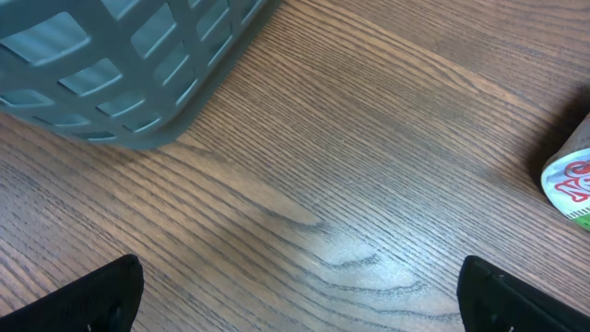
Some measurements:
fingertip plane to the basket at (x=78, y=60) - 38mm.
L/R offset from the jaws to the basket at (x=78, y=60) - Left 75mm.
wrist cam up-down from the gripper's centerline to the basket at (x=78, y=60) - Up 60mm.
